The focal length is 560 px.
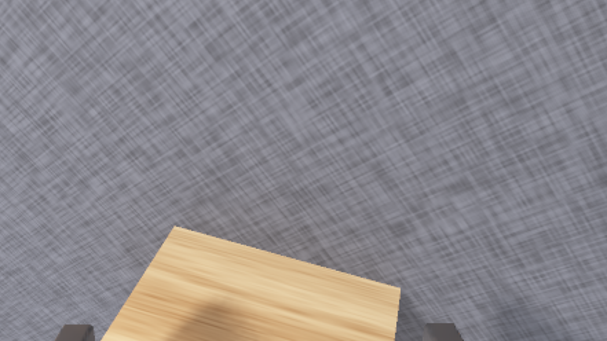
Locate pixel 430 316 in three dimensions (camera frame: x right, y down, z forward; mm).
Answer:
(49, 57, 219)

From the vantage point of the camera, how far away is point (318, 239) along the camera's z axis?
0.688 ft

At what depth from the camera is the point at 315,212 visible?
0.666ft

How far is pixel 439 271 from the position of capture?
205 millimetres

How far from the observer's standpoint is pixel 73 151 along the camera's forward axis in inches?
8.39

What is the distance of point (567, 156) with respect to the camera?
170 millimetres

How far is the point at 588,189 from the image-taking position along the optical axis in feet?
0.573

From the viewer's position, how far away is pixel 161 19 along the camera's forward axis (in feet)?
0.572

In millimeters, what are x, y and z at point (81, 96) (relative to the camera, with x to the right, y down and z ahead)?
(-80, -27, 198)

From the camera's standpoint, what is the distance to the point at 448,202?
0.188 metres

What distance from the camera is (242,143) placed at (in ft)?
0.634
